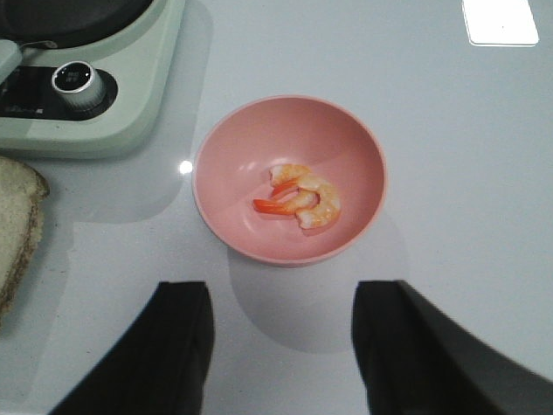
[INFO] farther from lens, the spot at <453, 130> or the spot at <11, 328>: the spot at <453, 130>
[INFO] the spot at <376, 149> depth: 12.2 inches
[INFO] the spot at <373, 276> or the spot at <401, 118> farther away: the spot at <401, 118>
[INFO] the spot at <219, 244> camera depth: 13.5 inches
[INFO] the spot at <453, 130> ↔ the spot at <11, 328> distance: 15.2 inches
